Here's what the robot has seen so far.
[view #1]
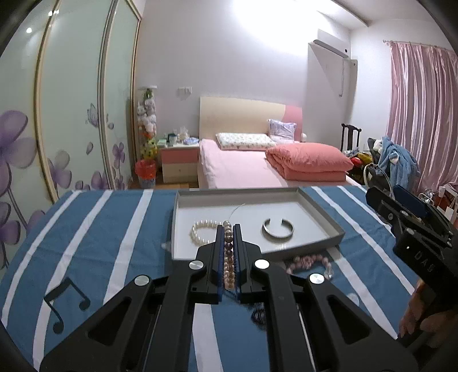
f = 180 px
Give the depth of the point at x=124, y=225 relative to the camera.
0.32 meters
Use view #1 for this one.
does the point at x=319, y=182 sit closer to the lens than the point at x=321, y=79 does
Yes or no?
Yes
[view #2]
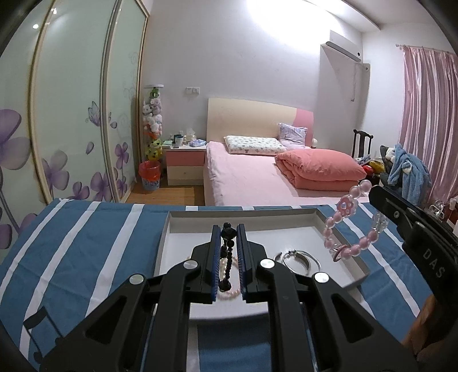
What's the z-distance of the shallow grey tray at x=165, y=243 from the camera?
0.27 meters
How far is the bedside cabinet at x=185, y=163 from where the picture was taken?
1.91 meters
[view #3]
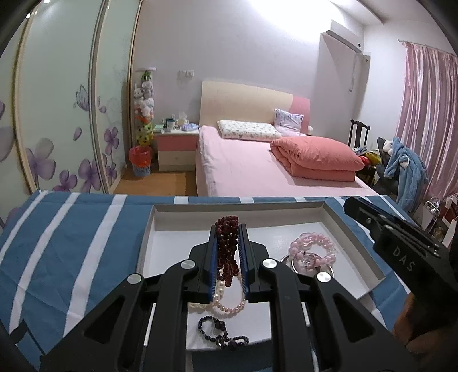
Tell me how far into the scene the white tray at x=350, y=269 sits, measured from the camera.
0.21 meters
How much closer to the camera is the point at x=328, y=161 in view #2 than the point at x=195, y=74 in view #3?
0.54 meters
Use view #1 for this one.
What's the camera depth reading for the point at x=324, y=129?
2.55 meters
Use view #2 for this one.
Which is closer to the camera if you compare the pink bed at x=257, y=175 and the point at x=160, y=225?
The point at x=160, y=225
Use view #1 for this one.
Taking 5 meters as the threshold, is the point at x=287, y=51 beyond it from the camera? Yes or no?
No
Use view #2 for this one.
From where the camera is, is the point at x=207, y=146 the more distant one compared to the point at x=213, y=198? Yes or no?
Yes
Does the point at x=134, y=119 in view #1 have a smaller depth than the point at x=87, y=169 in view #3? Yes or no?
No
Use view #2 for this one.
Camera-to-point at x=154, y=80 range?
1.73 meters
